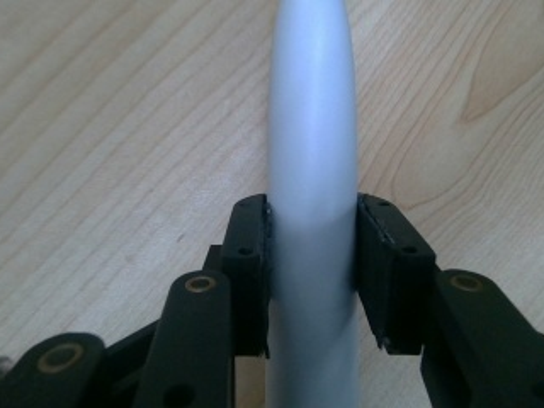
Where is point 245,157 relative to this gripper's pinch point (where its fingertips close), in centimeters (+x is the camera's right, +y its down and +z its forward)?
(-1.9, -2.4, 1.8)

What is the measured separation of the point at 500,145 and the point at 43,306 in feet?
0.56

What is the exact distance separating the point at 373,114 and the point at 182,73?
7.0 cm

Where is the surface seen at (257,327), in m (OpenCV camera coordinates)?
(-0.003, 0.025, 0.076)

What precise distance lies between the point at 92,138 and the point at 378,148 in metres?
0.10

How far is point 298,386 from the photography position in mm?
90

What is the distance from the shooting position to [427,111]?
0.14 metres

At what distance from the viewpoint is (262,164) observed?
0.13 metres

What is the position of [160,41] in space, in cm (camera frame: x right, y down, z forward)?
(-4.0, -5.9, 13.3)

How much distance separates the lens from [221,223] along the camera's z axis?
12.9cm

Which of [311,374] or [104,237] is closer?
[311,374]

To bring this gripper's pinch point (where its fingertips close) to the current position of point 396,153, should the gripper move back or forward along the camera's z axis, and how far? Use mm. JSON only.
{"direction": "forward", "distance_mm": 20}

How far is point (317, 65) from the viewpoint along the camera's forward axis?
0.298ft

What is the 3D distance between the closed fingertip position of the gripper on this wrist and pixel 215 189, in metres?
0.04

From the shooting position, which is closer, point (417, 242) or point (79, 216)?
point (417, 242)

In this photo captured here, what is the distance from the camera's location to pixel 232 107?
13.2 cm

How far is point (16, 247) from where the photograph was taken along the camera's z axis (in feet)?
0.41

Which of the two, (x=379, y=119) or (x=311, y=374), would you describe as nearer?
(x=311, y=374)

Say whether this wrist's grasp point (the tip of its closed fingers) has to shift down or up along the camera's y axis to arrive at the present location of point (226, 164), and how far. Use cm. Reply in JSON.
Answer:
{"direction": "up", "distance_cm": 2.2}

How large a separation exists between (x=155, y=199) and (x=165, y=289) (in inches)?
1.23

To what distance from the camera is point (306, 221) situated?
0.292 ft

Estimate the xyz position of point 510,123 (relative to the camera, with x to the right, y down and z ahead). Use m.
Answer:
(0.089, -0.030, 0.136)

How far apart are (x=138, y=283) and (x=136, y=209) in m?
0.03

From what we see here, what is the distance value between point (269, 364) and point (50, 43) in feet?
0.43

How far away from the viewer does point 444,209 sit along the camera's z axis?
132mm
